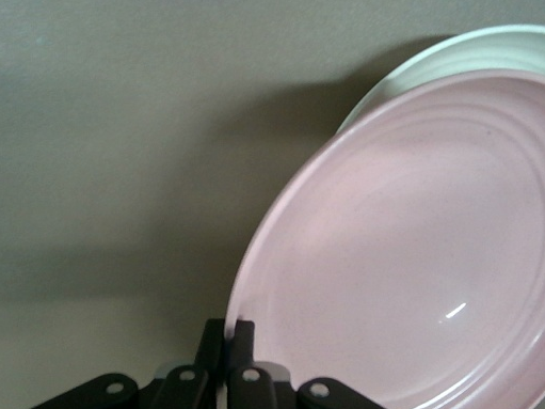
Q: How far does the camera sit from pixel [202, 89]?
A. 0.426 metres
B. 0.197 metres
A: B
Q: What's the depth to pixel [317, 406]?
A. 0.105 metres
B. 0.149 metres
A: A
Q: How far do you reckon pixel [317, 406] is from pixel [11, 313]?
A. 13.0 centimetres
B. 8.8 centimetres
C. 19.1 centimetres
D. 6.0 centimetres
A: C
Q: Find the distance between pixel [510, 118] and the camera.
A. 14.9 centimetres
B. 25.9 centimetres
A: A
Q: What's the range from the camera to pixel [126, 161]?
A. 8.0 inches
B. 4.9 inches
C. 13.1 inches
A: A
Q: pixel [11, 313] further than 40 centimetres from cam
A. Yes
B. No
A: B
